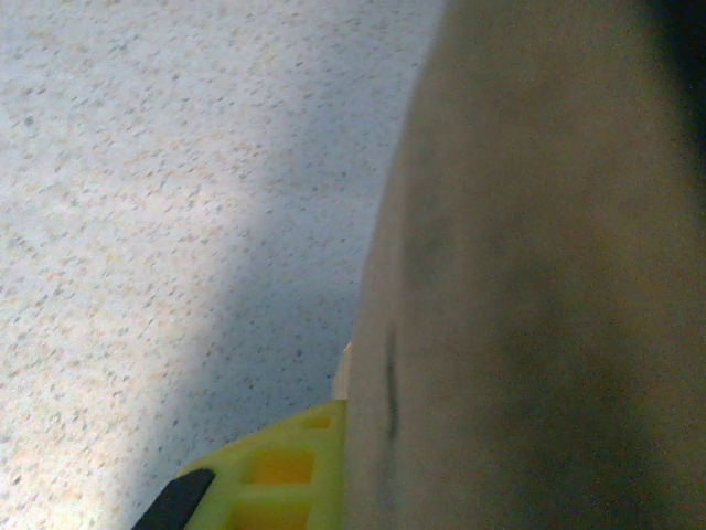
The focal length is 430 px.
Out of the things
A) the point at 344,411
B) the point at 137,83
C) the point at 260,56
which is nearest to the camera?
the point at 344,411

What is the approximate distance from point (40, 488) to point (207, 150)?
0.240m

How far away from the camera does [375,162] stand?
350 millimetres

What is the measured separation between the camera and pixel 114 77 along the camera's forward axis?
288 mm

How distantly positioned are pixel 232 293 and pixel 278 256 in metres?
0.042

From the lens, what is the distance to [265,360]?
12.26 inches

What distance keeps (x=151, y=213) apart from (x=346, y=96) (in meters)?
0.174

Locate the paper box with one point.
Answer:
(530, 275)

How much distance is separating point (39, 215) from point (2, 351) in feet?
0.281

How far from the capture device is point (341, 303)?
0.333 metres

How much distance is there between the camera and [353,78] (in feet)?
1.140

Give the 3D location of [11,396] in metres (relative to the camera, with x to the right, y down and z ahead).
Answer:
(-0.208, 0.081, 0.259)

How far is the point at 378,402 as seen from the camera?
0.251 feet

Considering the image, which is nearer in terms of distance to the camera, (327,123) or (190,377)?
(190,377)

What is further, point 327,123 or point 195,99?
point 327,123

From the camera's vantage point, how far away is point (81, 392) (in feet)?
0.889

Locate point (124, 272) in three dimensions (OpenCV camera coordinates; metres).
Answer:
(-0.152, 0.005, 0.284)

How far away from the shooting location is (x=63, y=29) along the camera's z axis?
0.916 ft
